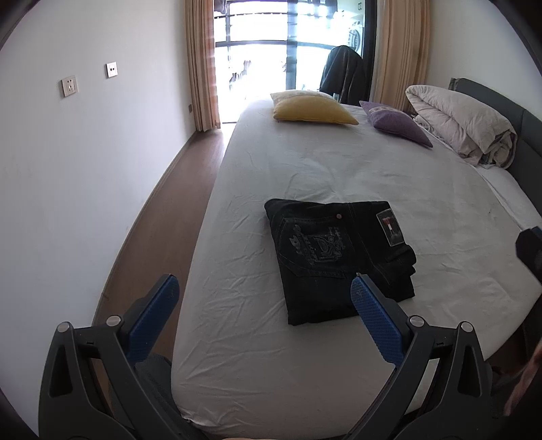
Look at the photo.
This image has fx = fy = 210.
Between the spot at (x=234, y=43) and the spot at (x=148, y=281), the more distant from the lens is the spot at (x=234, y=43).
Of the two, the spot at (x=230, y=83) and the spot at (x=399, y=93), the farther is the spot at (x=230, y=83).
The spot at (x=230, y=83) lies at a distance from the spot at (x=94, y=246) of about two hundred sixty-five centimetres.
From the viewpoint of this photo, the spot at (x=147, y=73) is one hundred four centimetres away.
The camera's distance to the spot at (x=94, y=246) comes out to seventy-seven centimetres.
